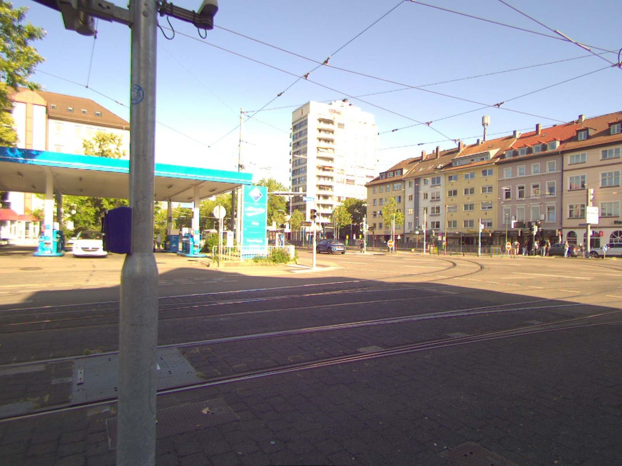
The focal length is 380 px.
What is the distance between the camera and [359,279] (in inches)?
488

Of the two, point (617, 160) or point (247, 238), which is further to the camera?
point (617, 160)

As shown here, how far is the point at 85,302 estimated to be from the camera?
7.28 m

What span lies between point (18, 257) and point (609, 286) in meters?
23.2

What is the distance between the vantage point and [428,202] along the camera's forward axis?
2989 inches

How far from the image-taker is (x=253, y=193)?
1984cm

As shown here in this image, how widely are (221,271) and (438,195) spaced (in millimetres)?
65306

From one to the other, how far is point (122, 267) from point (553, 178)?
59.8 m

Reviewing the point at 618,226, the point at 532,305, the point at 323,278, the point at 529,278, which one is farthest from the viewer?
the point at 618,226

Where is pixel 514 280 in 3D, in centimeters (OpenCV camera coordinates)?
(677, 153, 1281)

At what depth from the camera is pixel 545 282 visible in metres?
12.2

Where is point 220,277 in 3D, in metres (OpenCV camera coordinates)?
(-3.11, 1.48, 13.08)

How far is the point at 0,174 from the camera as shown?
23.3 meters

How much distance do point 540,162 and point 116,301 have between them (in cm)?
6400

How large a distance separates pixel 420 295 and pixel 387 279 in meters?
3.10

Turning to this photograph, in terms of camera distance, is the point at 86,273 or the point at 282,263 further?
the point at 282,263

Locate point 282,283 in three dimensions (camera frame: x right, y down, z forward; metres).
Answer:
(-0.81, 1.40, 11.03)

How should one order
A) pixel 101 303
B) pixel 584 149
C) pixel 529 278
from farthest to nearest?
pixel 584 149 > pixel 529 278 > pixel 101 303

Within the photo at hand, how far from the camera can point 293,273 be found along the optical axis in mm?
14751

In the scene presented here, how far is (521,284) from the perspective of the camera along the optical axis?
11.6 meters

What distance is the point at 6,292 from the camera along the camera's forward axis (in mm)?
9016

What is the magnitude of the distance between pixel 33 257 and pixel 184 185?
1132cm

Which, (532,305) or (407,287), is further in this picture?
(407,287)
